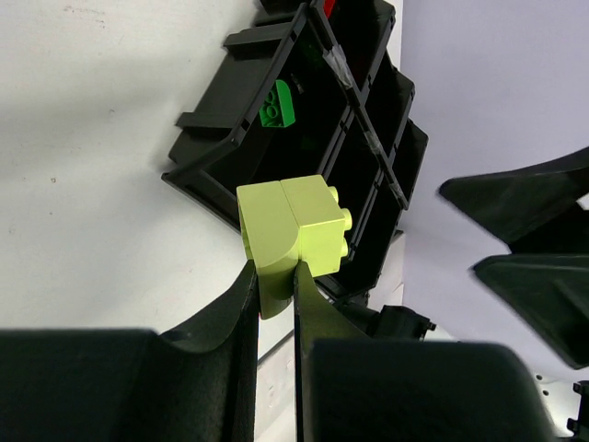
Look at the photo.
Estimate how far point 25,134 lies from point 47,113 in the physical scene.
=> Roughly 1.9 centimetres.
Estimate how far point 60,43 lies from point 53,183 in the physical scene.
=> Roughly 8.9 centimetres.
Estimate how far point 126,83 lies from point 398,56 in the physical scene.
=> Roughly 52.1 centimetres.
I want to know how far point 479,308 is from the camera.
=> It's about 77.2 centimetres away.
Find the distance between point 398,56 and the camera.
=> Looks like 63.6 centimetres.
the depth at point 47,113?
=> Approximately 22.8 centimetres.
